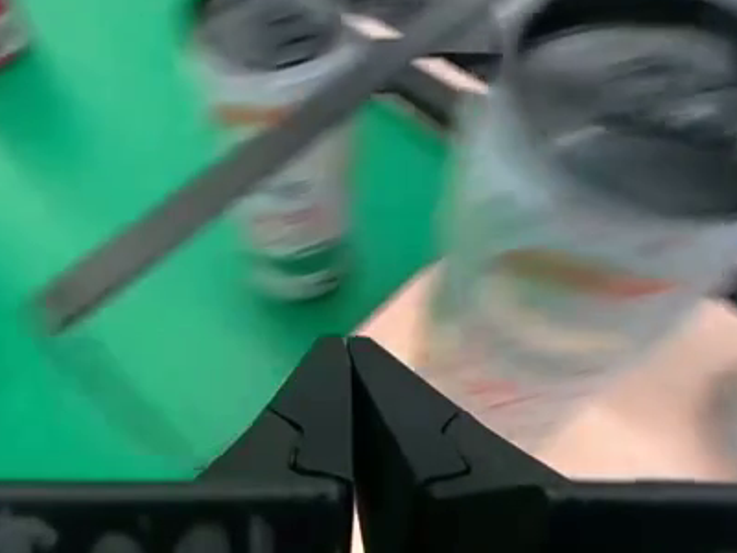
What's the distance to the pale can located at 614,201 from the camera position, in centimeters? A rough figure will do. 9 cm
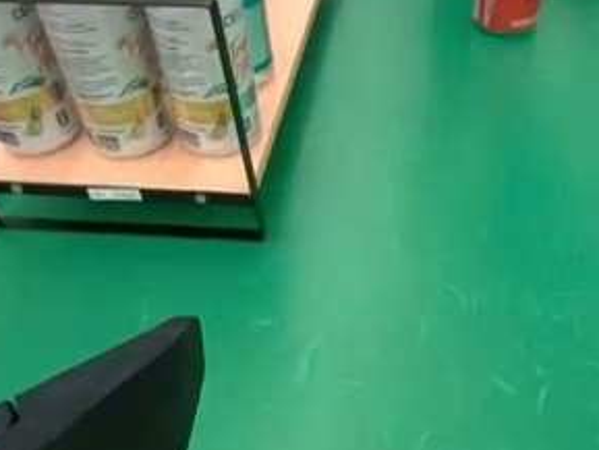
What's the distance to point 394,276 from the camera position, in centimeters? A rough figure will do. 44 cm
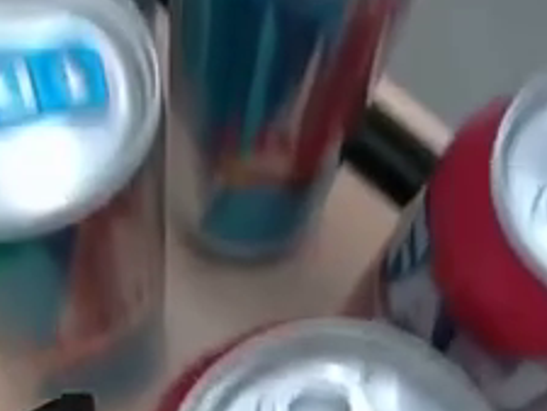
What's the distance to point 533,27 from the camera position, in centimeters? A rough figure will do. 134 cm
